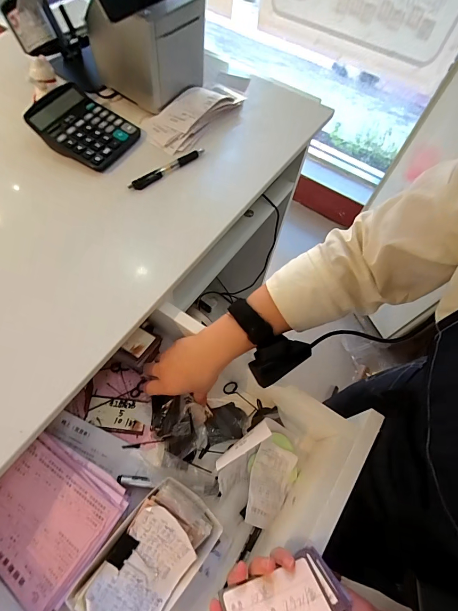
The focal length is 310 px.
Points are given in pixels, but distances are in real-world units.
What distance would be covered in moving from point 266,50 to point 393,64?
1.479 meters

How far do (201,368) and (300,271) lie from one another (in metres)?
0.153

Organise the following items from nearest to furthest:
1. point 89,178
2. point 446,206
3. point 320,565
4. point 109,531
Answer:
point 446,206 → point 320,565 → point 109,531 → point 89,178

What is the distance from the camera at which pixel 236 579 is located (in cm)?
26.8

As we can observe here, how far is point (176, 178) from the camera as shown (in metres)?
0.518

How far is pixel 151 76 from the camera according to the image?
52.5 cm

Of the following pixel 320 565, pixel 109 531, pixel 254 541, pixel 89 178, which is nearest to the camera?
pixel 320 565

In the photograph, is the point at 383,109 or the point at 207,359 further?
the point at 383,109

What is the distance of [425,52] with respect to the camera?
3.943 ft

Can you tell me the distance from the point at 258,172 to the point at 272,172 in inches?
1.31

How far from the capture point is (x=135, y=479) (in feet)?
1.254

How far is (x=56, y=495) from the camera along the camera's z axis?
0.338 m

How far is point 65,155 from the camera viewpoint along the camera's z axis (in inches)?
19.63

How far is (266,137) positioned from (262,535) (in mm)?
644

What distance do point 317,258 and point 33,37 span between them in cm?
57.1

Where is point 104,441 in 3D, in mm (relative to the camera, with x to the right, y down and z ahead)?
(-174, 191, 410)

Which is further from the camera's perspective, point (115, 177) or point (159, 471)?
point (115, 177)

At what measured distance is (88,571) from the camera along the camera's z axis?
305 mm

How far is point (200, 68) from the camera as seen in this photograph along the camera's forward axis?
0.599m

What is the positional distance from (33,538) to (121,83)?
0.690 metres

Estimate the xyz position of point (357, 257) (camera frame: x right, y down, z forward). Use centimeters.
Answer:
(12.6, -4.5, 32.4)

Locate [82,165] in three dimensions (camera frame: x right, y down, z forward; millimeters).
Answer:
(-229, -214, 493)
